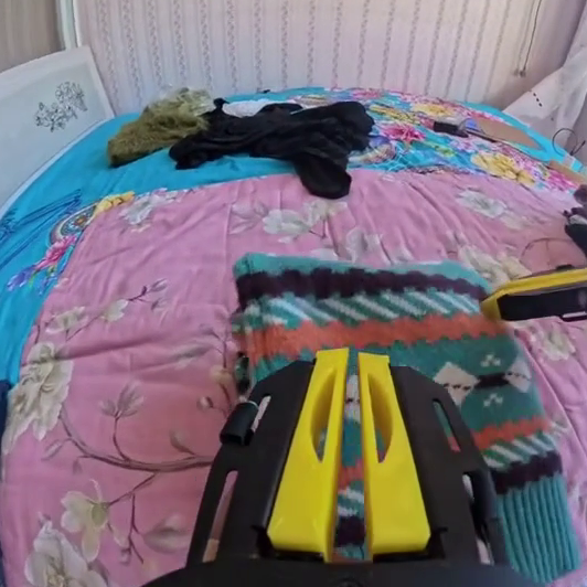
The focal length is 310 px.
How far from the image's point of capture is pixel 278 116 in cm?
87.1

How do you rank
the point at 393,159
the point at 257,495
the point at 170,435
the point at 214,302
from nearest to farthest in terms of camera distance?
the point at 257,495, the point at 170,435, the point at 214,302, the point at 393,159

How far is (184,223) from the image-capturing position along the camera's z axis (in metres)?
0.522

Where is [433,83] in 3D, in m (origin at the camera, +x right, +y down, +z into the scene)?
(0.639, -1.117, 1.319)

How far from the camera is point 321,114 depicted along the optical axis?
751 millimetres

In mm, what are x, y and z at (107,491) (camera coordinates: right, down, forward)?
(-184, 169, 227)

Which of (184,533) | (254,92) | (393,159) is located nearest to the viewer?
(184,533)

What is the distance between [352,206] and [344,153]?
0.210 meters

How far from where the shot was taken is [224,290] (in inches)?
15.58

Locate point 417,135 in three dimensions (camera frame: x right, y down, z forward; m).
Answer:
(0.347, -0.494, 0.842)

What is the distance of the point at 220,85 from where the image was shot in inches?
53.05

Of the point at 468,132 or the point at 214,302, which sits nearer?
the point at 214,302

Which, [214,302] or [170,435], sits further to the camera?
[214,302]

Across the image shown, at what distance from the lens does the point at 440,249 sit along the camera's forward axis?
446mm

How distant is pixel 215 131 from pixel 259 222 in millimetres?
466

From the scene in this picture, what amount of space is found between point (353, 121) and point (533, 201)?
47.6 cm

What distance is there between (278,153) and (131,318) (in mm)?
498

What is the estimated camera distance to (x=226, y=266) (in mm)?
431

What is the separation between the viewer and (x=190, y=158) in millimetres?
733

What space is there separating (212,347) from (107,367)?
0.135 metres

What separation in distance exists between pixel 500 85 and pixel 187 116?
1554 millimetres

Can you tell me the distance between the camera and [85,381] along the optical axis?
321mm

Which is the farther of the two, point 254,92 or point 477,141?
point 254,92
